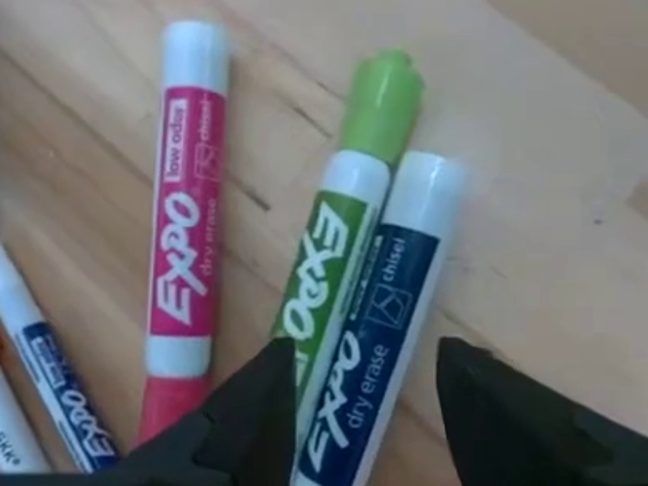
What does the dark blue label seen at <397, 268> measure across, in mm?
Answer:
About 14 mm.
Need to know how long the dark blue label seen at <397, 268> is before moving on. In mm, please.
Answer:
I'd say 63 mm.
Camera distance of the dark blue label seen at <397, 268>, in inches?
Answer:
5 in, roughly.
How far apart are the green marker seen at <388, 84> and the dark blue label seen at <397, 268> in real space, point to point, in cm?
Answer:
It comes to 5 cm.
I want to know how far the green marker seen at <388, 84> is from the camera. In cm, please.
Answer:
13 cm or so.
